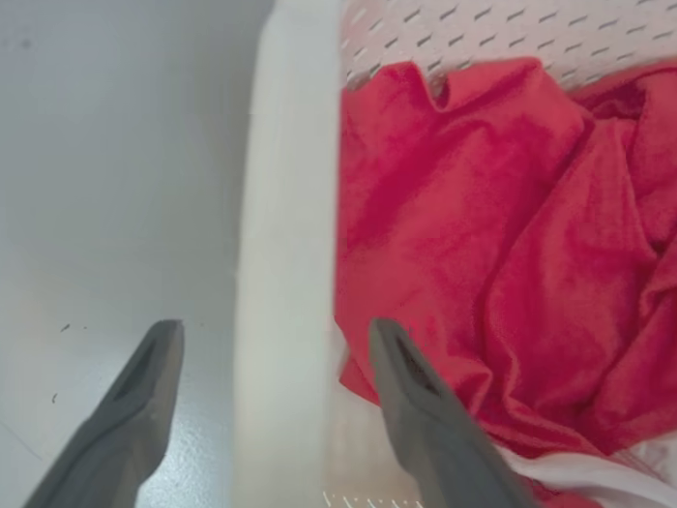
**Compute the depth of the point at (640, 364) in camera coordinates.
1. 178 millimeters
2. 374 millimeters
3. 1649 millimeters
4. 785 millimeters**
1.

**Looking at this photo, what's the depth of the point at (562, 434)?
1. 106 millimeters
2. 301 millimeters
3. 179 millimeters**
3.

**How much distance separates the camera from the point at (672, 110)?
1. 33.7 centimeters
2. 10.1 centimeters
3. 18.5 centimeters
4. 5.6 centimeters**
3.

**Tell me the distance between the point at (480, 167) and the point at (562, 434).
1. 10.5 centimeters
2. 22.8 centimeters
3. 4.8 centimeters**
1.

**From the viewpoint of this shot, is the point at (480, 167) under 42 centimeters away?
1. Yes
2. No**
1.

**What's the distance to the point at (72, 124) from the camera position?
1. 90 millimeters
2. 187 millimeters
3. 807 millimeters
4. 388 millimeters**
2.

